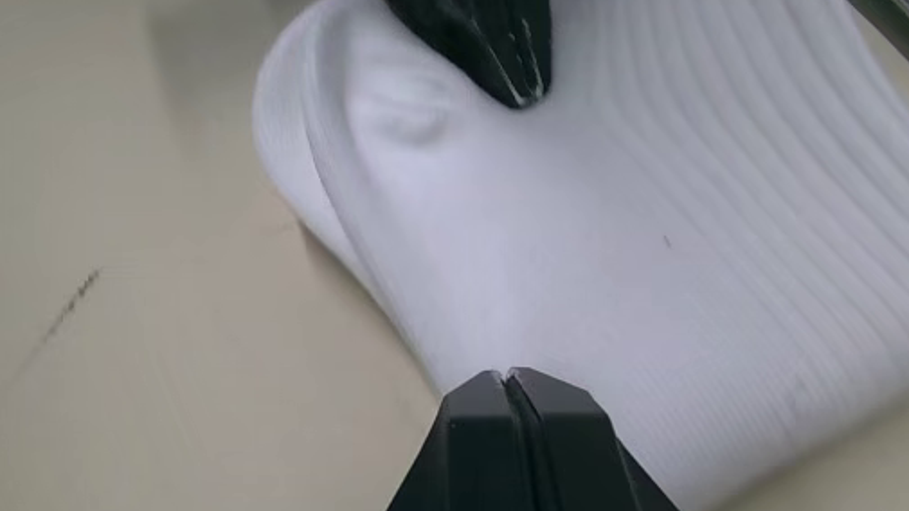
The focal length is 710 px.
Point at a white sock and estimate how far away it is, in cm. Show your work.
Position in the image: (720, 236)
Edges: (405, 335), (855, 34)
Size in pixels = sqrt((855 - 405)^2 + (335 - 34)^2) = 541 px
True size ≈ 8.6 cm
Depth = focal length * true size / size in pixels = 710 * 8.6 / 541 = 11.3 cm
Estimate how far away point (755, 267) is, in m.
0.103
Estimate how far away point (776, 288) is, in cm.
10.1
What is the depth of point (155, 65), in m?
0.154
